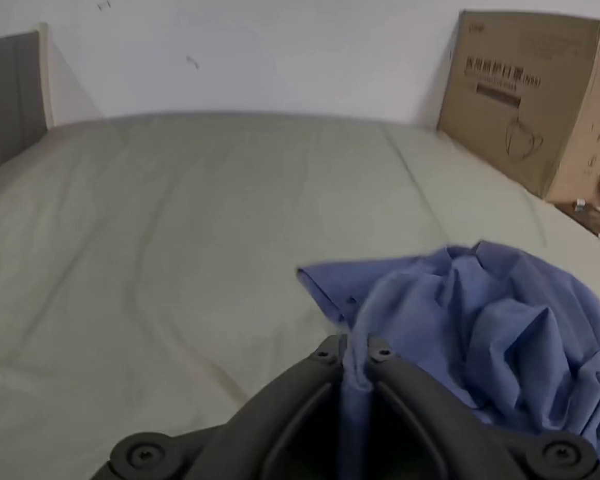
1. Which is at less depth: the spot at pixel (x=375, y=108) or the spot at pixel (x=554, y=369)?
spot at pixel (x=554, y=369)
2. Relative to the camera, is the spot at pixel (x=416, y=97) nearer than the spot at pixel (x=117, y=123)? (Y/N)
N
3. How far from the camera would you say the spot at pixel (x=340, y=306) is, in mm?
276
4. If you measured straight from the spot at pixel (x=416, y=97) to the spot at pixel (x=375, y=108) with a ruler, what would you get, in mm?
178
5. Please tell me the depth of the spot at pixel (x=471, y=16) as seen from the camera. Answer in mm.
718
